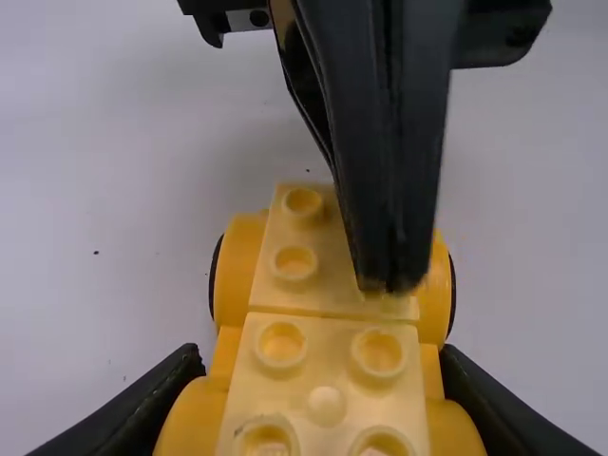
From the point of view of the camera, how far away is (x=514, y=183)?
0.154 meters

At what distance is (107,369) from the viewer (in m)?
0.101

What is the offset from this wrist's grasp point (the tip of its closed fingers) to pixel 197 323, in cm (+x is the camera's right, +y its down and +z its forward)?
(-3.5, -0.7, 1.6)

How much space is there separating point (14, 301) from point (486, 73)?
0.247 m

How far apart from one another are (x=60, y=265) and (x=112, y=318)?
0.031 metres

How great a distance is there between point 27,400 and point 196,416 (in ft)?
0.212

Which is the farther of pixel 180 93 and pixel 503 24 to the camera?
pixel 180 93

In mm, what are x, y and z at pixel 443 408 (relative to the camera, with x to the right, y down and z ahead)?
(24, 32, 66)

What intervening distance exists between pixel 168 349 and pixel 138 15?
257 mm

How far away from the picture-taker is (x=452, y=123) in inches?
7.15

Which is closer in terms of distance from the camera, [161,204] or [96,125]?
[161,204]

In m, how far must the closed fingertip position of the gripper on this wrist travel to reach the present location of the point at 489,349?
0.053

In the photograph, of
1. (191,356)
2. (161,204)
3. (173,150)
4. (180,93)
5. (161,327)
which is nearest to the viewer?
(191,356)

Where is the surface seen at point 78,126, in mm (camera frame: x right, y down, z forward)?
(-111, -50, 174)

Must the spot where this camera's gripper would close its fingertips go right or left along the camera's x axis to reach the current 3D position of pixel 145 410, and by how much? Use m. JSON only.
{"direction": "left", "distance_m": 0.030}

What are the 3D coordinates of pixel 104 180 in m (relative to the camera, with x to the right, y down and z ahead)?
(-0.085, -0.021, 0.150)

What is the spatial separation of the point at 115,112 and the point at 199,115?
42 mm

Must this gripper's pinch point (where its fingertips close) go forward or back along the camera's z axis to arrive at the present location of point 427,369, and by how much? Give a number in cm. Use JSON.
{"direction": "back", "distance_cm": 2.0}

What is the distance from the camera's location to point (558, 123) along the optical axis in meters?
0.183

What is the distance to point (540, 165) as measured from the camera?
6.37 inches

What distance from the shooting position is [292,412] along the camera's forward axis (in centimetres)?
5.9

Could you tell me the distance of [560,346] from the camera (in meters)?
0.108

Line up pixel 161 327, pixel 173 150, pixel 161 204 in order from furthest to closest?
pixel 173 150 > pixel 161 204 > pixel 161 327

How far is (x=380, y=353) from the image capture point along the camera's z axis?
0.214 feet

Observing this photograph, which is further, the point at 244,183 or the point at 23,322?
the point at 244,183

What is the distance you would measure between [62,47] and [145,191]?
155 millimetres

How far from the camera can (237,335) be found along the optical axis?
0.082 meters
